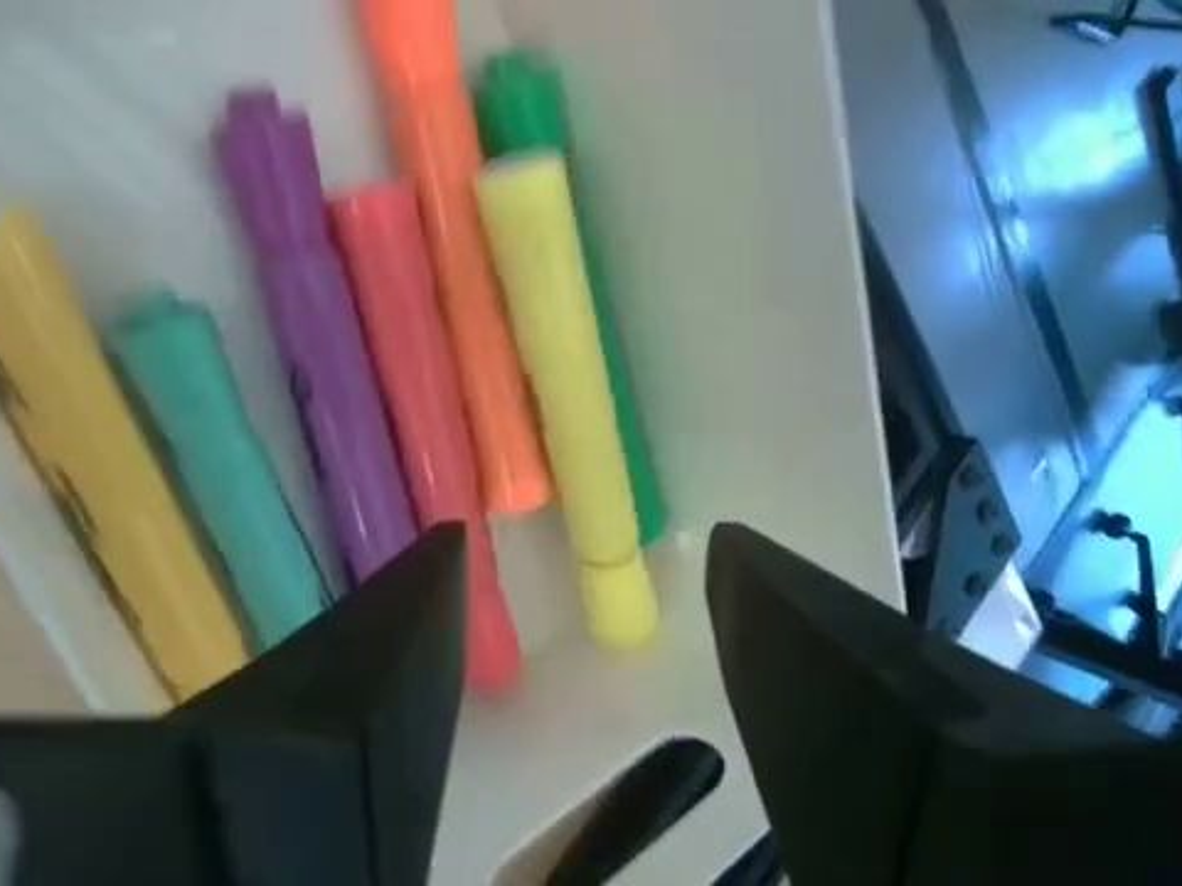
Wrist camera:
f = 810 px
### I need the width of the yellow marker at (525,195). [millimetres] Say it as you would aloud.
sixteen millimetres

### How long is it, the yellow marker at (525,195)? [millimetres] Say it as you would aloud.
one hundred fifteen millimetres

